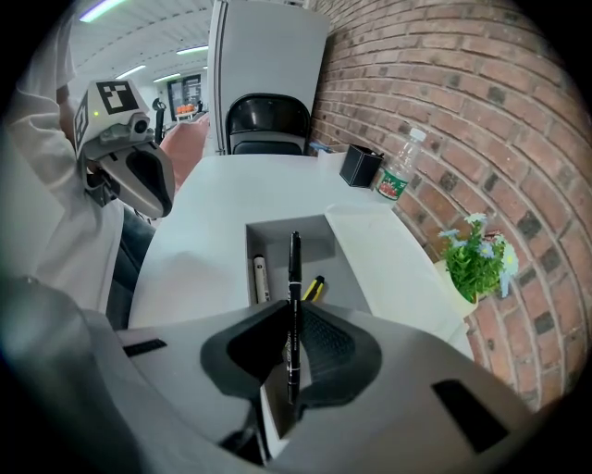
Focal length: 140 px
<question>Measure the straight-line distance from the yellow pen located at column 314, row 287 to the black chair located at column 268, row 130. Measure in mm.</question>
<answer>About 765 mm apart.</answer>
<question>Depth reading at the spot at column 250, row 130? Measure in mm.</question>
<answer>It's about 597 mm away.</answer>
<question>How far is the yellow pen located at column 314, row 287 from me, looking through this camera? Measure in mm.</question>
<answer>Looks like 182 mm.</answer>
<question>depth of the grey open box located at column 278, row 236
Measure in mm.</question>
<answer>Around 215 mm.</answer>
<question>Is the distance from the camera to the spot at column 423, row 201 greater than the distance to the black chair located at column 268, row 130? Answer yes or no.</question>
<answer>no</answer>
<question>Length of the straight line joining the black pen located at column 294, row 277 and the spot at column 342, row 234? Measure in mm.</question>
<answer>Around 98 mm, point to point.</answer>
